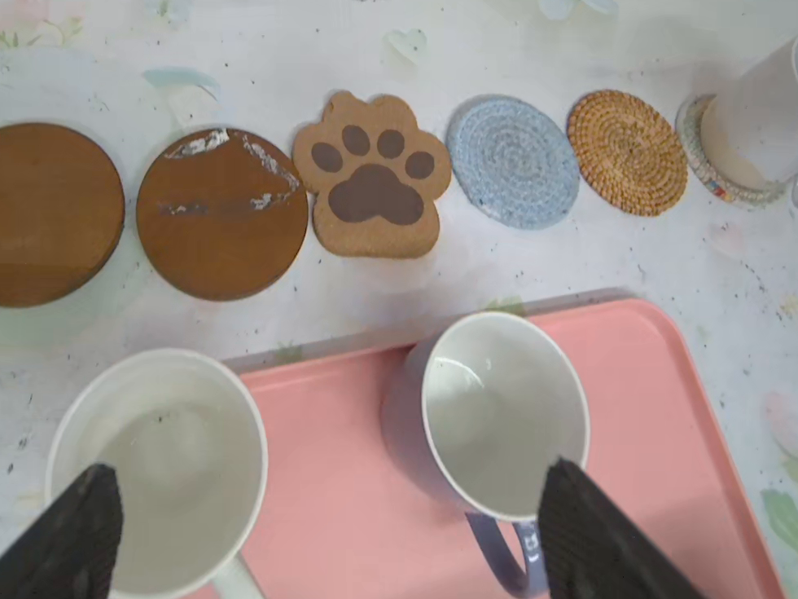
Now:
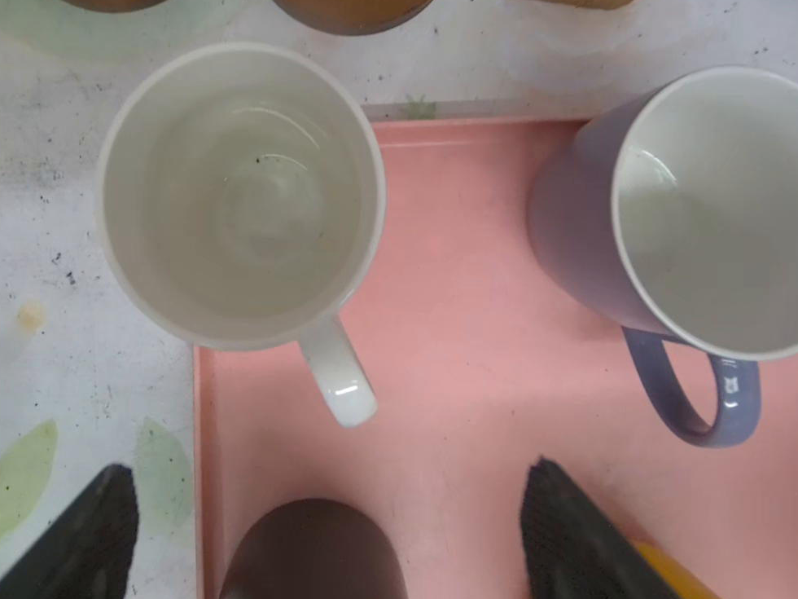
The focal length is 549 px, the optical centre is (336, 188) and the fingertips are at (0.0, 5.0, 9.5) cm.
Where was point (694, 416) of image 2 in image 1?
[521, 574]
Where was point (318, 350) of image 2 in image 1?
[226, 584]
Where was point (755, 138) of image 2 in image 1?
[510, 352]
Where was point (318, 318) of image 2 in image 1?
[226, 558]
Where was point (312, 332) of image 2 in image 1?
[221, 571]
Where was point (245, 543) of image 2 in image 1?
out of view
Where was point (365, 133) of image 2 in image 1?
[251, 404]
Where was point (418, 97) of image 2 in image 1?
[287, 343]
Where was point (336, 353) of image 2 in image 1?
[240, 584]
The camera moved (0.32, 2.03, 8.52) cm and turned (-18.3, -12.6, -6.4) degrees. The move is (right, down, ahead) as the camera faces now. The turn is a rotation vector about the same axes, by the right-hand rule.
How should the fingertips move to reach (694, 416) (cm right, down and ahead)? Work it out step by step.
Match in image 1: (521, 574)
Lens distortion: small, but non-square pixels can throw off triangulation
Depth ≈ 21.4 cm
Right of the camera ≈ 14.0 cm
Down from the camera ≈ 8.3 cm
From the fingertips = (right, down, depth) - fingertips = (14.0, 8.3, 21.4) - (0.0, 5.0, 9.5) = (14.0, 3.3, 11.9) cm
Between the fingers? no
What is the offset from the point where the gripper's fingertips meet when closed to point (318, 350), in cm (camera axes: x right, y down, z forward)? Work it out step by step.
Match in image 1: (226, 584)
Lens distortion: small, but non-square pixels can throw off triangulation
Depth ≈ 16.1 cm
Right of the camera ≈ -0.5 cm
Down from the camera ≈ 4.5 cm
From the fingertips = (right, down, depth) - fingertips = (-0.5, 4.5, 16.1) - (0.0, 5.0, 9.5) = (-0.5, -0.5, 6.6) cm
Between the fingers? no
